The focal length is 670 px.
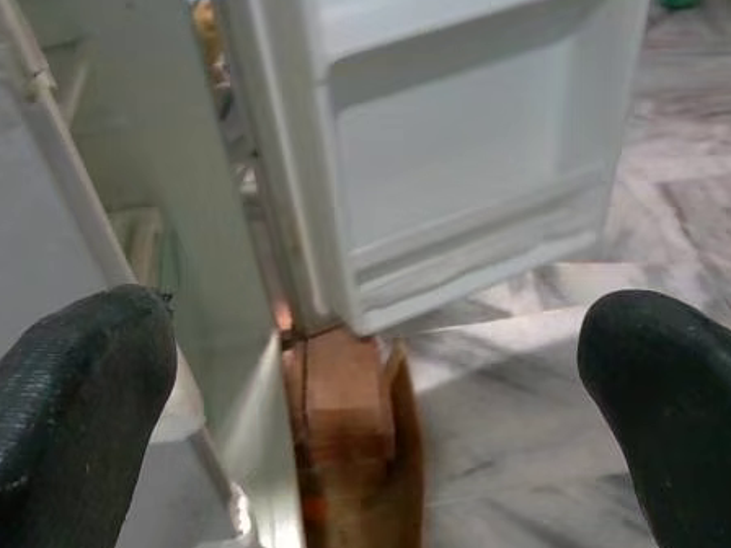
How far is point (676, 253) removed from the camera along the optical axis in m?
1.221

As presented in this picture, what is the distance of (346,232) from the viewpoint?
2.197ft

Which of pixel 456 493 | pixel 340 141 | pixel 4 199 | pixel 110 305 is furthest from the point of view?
pixel 456 493

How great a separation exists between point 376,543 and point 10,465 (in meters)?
0.861

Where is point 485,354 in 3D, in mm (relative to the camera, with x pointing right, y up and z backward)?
(193, -131, -1082)

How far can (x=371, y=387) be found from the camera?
82.7 cm

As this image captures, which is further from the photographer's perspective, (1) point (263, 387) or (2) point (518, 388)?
(2) point (518, 388)

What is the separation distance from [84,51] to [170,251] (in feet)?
0.682

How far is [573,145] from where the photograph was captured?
0.744m

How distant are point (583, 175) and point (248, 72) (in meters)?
0.393

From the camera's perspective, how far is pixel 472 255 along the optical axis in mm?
778

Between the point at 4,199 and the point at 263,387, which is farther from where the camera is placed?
the point at 263,387

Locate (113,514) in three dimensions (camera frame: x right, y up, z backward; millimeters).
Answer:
(-31, -29, -80)

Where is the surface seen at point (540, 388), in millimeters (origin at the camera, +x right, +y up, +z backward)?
(266, -176, -1024)

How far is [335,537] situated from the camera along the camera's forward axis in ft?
2.833

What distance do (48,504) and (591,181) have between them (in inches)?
30.06

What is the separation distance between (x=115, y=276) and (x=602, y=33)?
1.880 ft

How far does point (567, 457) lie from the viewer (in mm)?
938

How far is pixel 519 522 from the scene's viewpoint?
88.0cm

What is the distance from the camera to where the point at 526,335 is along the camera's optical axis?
110.5 cm

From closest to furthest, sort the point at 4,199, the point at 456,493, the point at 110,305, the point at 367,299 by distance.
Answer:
the point at 110,305, the point at 4,199, the point at 367,299, the point at 456,493

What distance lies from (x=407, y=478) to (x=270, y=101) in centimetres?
54.4

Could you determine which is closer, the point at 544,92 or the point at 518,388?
the point at 544,92
